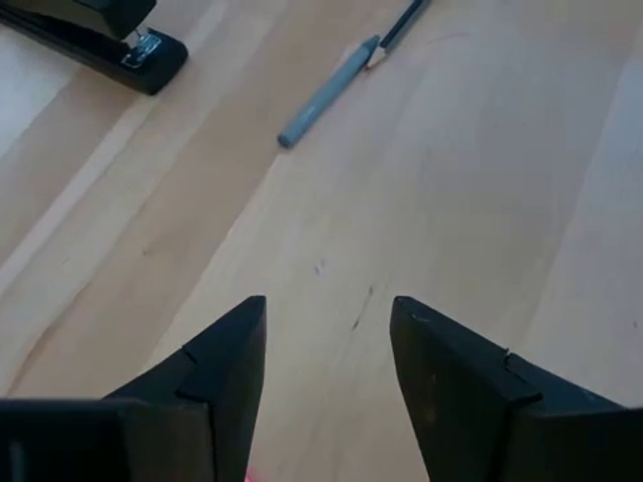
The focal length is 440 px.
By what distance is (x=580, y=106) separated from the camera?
232 mm

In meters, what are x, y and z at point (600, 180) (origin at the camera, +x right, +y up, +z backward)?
(0.132, 0.029, -0.215)

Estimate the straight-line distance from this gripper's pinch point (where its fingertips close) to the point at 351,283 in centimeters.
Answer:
8.7

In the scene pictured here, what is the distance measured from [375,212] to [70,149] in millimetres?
166

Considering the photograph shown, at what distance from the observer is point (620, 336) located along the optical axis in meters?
0.19

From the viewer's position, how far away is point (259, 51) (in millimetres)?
251

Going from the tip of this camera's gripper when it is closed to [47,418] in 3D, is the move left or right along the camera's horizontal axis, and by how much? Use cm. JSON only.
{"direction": "left", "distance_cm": 2.4}

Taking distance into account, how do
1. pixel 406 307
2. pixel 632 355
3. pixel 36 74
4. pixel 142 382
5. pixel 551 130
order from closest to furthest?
pixel 142 382 < pixel 406 307 < pixel 632 355 < pixel 551 130 < pixel 36 74

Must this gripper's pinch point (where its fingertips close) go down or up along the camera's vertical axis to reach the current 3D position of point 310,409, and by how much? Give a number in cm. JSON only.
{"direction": "down", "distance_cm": 4.8}

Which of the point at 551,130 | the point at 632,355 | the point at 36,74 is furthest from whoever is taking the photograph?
the point at 36,74

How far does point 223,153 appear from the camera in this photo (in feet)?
0.73

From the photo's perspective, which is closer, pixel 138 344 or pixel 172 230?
pixel 138 344

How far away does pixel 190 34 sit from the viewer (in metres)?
0.26

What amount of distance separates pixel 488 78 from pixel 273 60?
118 millimetres

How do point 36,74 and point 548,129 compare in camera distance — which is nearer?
point 548,129

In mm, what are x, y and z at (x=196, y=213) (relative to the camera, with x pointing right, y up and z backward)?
(-62, 13, -210)

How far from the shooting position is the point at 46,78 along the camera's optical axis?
246 mm

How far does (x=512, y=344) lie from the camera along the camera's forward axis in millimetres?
186

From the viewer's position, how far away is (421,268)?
199mm

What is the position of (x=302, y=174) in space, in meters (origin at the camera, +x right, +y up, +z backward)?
(-0.010, 0.033, -0.218)

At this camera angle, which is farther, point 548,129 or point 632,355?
point 548,129

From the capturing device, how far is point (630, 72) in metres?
0.24

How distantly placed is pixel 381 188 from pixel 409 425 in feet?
0.35

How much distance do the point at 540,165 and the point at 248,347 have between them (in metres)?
0.19

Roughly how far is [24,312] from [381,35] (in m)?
0.24

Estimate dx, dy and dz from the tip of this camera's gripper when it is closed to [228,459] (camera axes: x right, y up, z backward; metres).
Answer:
(-0.017, -0.016, 0.040)

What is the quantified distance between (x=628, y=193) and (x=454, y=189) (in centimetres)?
7.9
